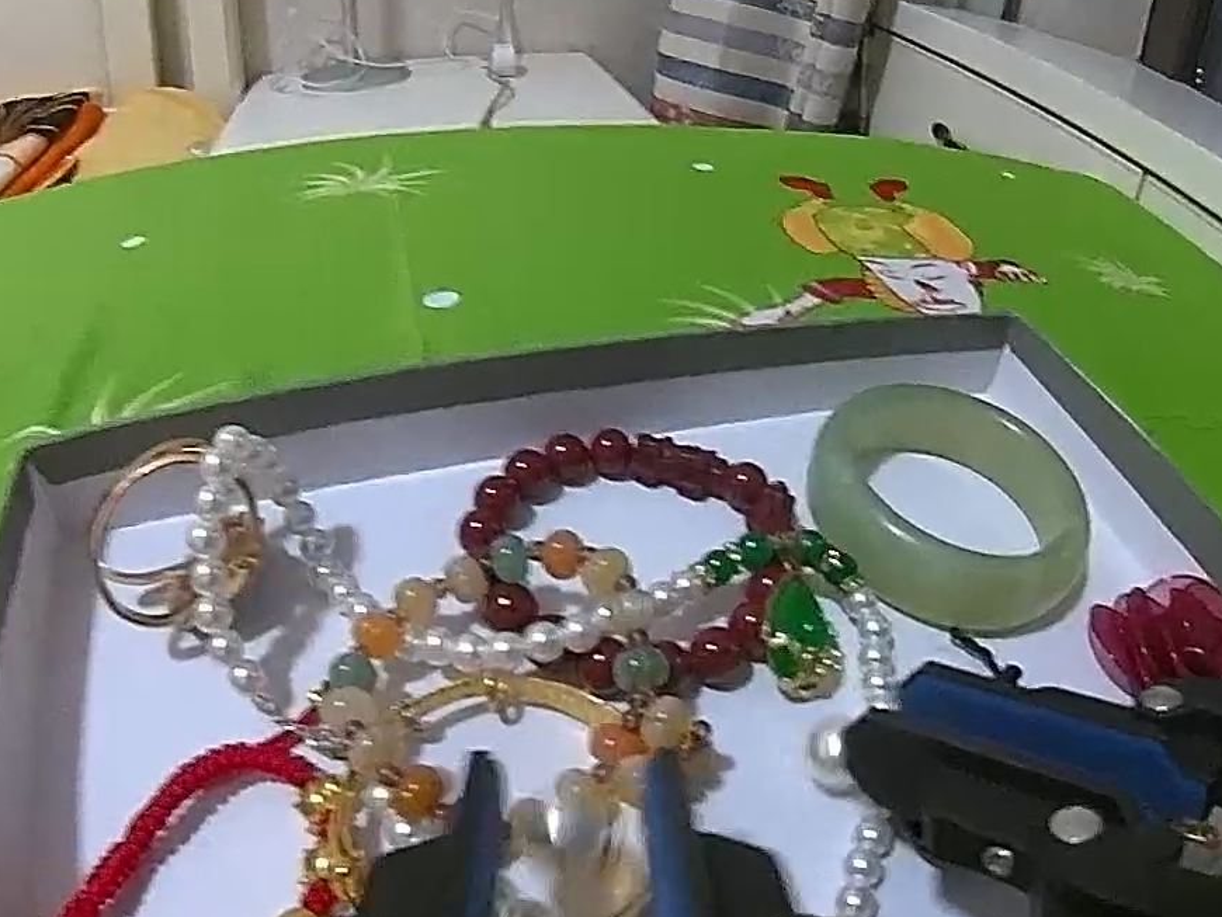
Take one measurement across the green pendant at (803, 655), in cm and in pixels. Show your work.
True span ~ 2.4 cm
Opposite edges: (774, 588), (821, 695)
Apparent span = sqrt((821 - 774)**2 + (695 - 588)**2) = 117 px
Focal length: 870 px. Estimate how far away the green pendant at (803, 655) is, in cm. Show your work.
Depth = focal length * true span / apparent span = 870 * 2.4 / 117 = 17.8 cm
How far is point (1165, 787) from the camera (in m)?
0.105
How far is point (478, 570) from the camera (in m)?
0.178
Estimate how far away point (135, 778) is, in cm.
15.4
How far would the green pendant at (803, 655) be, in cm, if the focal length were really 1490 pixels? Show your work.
Depth = focal length * true span / apparent span = 1490 * 2.4 / 117 = 30.6 cm
